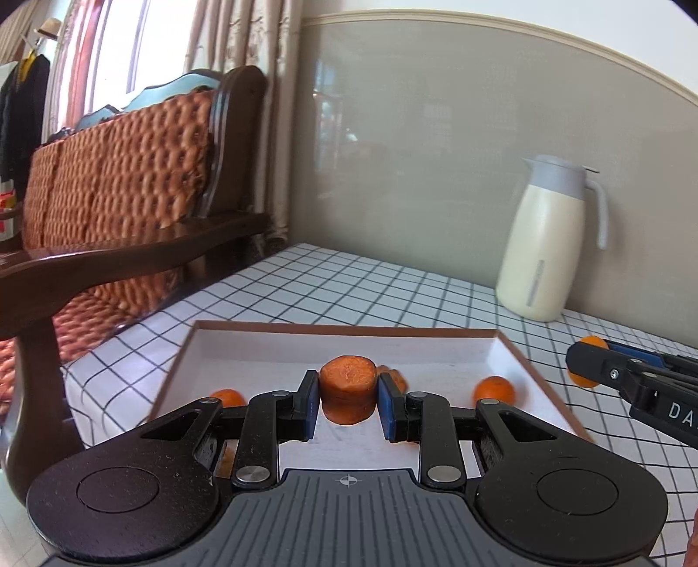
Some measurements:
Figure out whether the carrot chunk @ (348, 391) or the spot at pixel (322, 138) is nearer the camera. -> It's the carrot chunk @ (348, 391).
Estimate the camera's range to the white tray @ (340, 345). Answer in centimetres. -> The depth is 32.9 cm.
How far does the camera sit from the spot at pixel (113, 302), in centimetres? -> About 70.3 cm from the camera.
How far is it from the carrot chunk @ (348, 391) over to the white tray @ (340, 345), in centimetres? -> The distance is about 19.4 cm.
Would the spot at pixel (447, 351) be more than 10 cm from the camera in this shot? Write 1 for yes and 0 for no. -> 1
